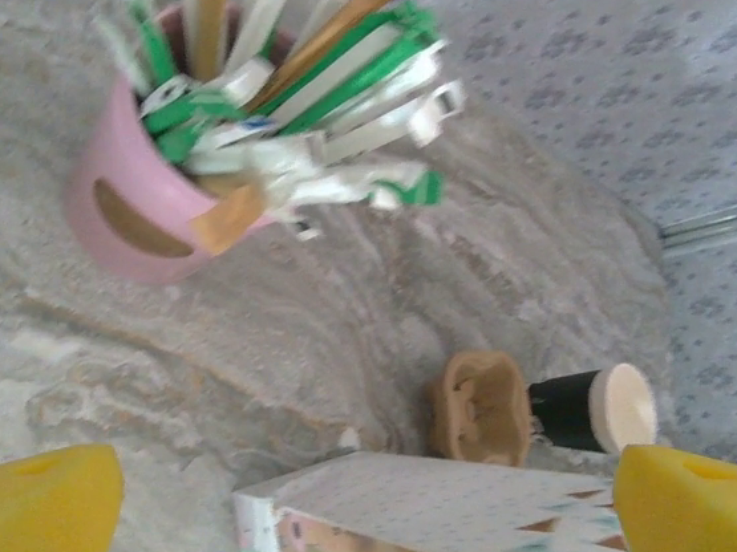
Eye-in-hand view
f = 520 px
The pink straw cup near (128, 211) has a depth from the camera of 25.3 centimeters.
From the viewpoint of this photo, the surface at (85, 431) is 30.4 centimeters away.
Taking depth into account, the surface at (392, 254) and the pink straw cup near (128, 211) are 27.4 centimeters apart.
